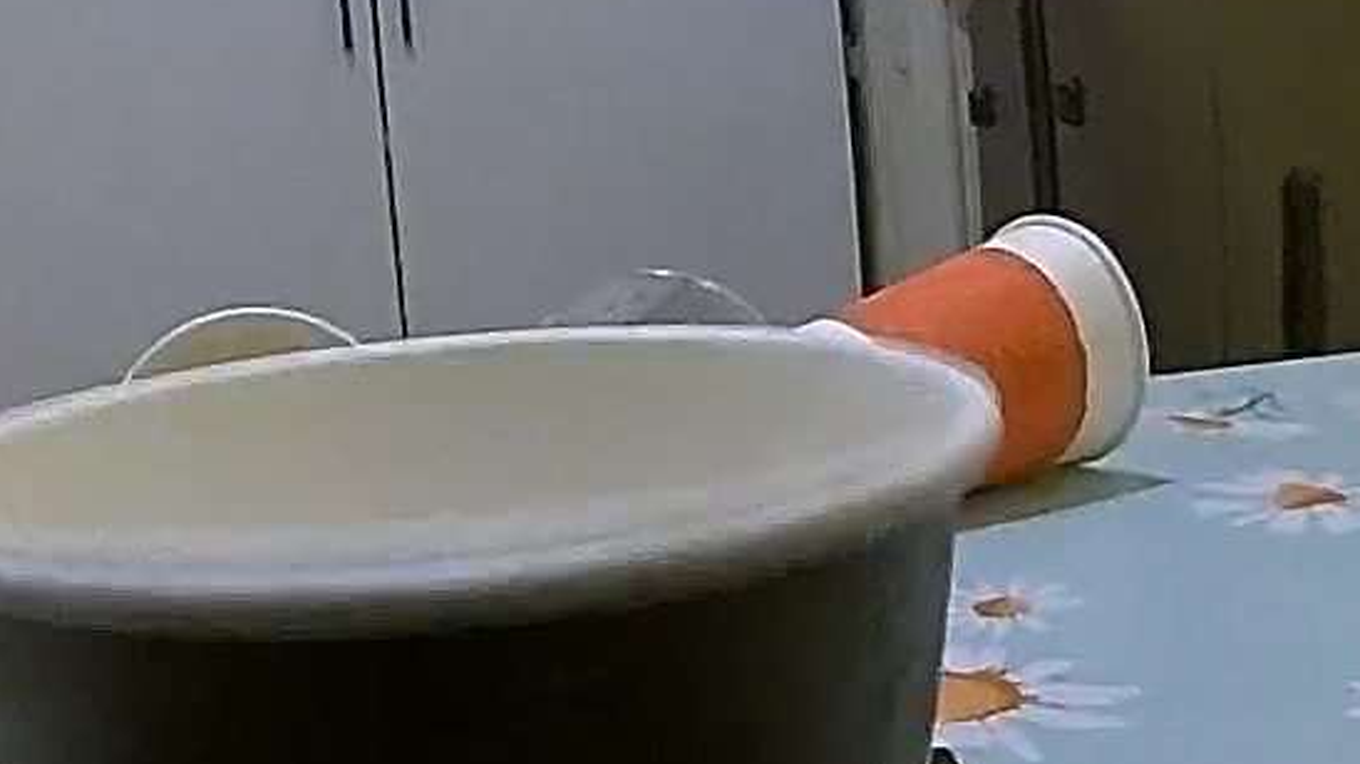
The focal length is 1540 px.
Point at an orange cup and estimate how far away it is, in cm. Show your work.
Pixel: (1041, 311)
Edge pixels: (955, 256), (1058, 463)
Size in the image = √((1058 − 955)² + (463 − 256)²) = 231 px
True size ≈ 6.4 cm
Depth = focal length × true size / size in the image = 1540 × 6.4 / 231 = 42.7 cm
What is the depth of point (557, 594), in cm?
7.1
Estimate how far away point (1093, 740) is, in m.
0.250
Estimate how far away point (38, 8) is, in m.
1.609
